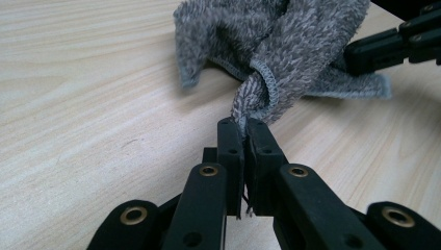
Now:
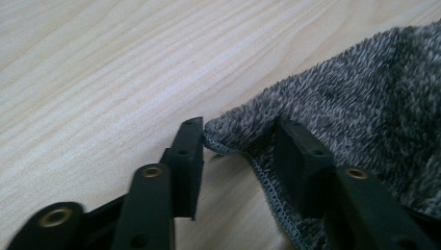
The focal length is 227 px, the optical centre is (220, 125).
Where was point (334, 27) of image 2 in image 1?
hidden
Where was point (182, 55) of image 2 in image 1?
[123, 9]
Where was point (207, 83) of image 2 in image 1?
[139, 25]
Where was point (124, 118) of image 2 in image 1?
[66, 29]
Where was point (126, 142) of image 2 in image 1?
[64, 41]
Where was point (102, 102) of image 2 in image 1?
[51, 18]
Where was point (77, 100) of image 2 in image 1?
[29, 13]
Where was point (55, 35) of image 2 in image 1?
out of view
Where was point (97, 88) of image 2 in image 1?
[49, 11]
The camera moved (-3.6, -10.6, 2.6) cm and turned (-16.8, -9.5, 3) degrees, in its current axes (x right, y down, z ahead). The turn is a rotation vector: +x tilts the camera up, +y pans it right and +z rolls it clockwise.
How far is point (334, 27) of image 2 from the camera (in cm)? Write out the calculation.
Match in image 1: hidden, so can't triangulate
Estimated depth ≈ 16.2 cm
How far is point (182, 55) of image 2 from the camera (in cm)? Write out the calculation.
Match in image 1: (123, 9)
Lens distortion: small
Without the rotation = (123, 9) rotated by (16.8, 9.5, -3) degrees = (141, -75)
Shift in y = -75 - 55 = -130 px
Pixels from centre = -75 - 125 = -200 px
Depth = (focal length · move down - pixels from centre · move ahead) / shift = (227 · (-10.6) - (-200) · 2.6) / (-130) = (-2406.2 - (-520)) / (-130) = -1886.2 / (-130) = 14.5 cm
